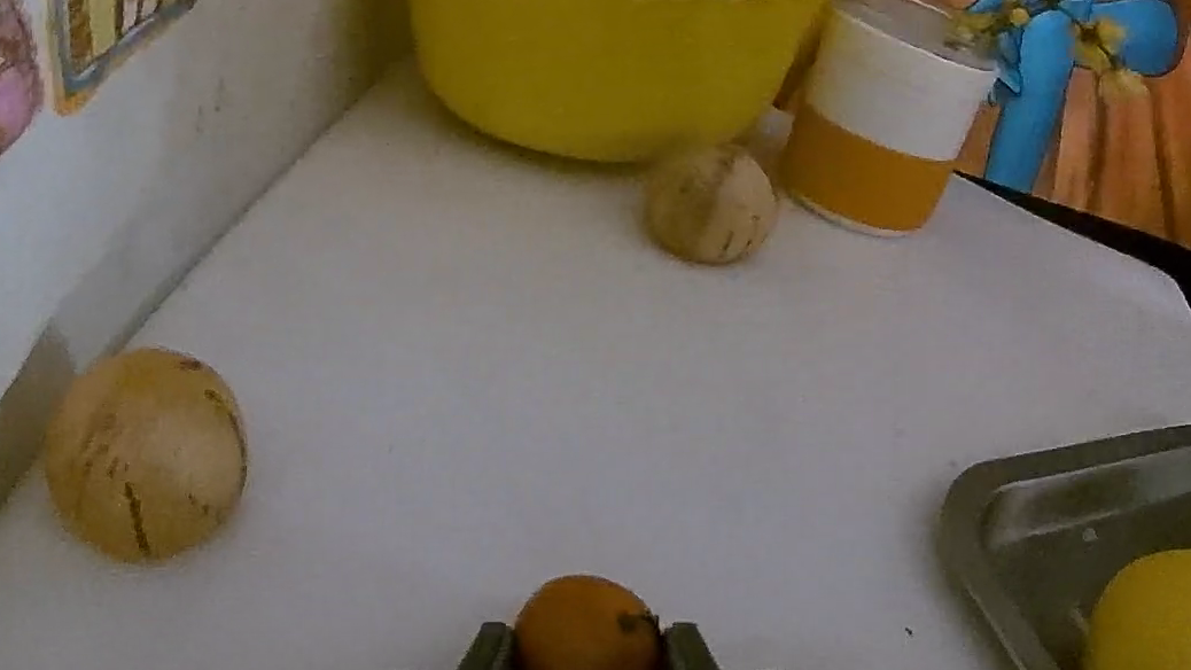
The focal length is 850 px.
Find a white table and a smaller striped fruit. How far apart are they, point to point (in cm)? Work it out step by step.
White table: at (581, 380), depth ≈ 24.7 cm
Smaller striped fruit: at (713, 208), depth ≈ 29.2 cm
Offset across the image ≈ 8.0 cm
Depth offset = 29.2 - 24.7 = 4.5 cm
Distance = sqrt(offset across the image^2 + depth offset^2) = sqrt(8.0^2 + 4.5^2) = 9.2 cm
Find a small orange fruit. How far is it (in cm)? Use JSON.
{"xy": [589, 649], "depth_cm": 14.3}
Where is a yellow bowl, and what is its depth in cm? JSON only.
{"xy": [604, 47], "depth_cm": 28.1}
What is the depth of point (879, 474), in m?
0.24
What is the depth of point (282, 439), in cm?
20.5
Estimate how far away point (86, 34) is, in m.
0.14
